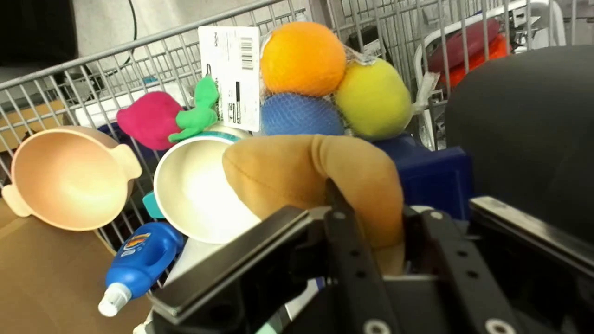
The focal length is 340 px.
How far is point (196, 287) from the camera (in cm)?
9.0
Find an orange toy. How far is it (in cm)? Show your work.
Position in the image: (304, 54)
Opposite edges: (261, 55), (346, 61)
Size in pixels = √((346 − 261)² + (61 − 55)²) = 85 px
Real size ≈ 7.9 cm
Depth = focal length × real size ÷ size in pixels = 340 × 7.9 ÷ 85 = 31.6 cm
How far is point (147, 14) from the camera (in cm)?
103.2
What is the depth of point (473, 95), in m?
0.32
